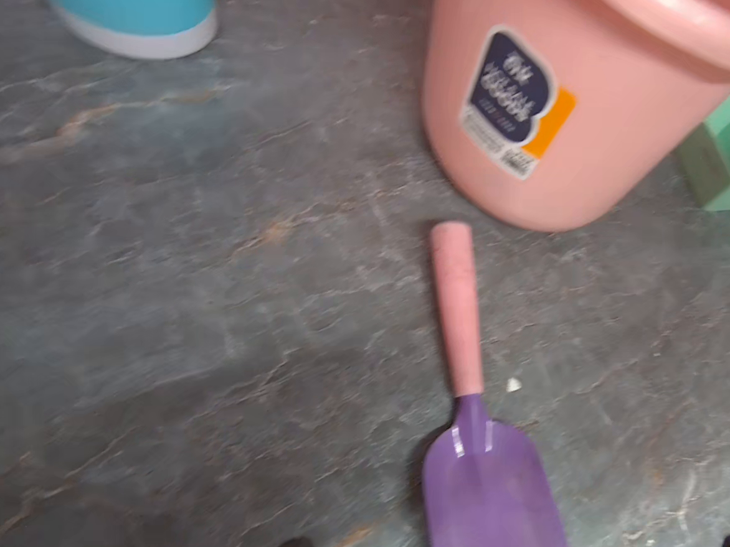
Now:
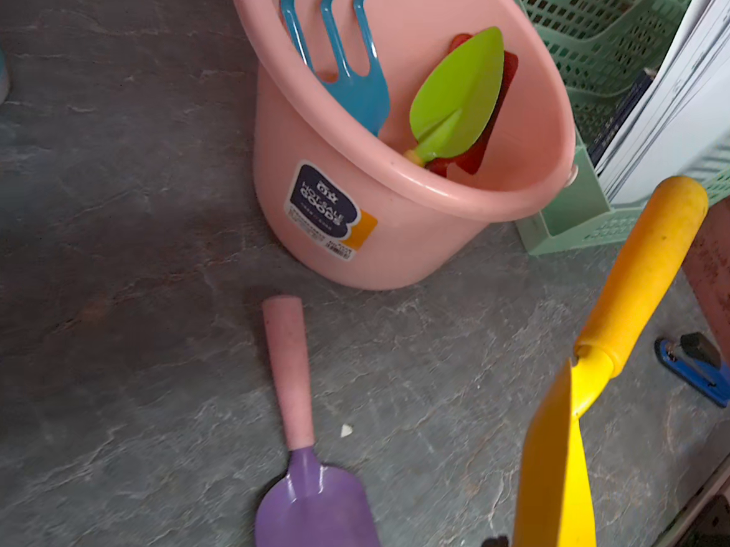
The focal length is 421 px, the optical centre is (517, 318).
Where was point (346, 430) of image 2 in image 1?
[513, 384]
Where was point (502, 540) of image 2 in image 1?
on the gripper
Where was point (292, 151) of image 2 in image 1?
[481, 22]
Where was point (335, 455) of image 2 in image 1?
[503, 411]
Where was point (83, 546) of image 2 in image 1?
[255, 471]
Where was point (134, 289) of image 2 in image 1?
[311, 213]
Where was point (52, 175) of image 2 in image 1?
[247, 104]
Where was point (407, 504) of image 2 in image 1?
[583, 482]
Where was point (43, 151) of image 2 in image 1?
[241, 83]
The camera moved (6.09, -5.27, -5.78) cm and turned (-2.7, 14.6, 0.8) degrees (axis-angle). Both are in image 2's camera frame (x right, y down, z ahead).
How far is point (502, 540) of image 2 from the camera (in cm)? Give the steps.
Same point in image 1: it moves with the camera, so can't triangulate
Depth ≈ 9.0 cm
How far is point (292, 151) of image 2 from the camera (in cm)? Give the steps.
Same point in image 1: (481, 22)
Lens distortion: small, but non-square pixels can throw off triangulation
Depth ≈ 24.2 cm
